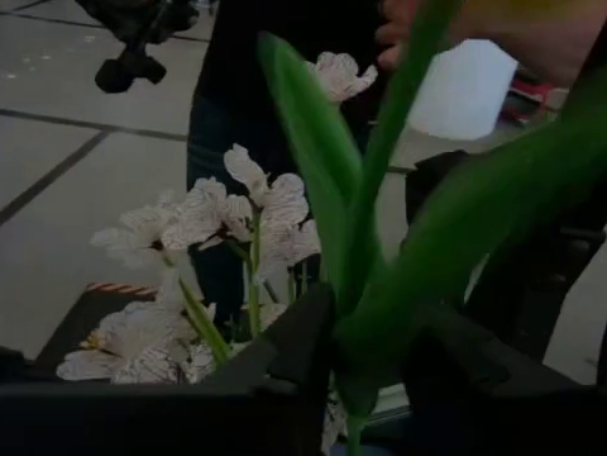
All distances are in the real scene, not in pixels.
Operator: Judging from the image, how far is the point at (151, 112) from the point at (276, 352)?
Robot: approximately 2.84 metres
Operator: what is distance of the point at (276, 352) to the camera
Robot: approximately 0.07 metres
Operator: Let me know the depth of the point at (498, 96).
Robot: approximately 2.42 metres
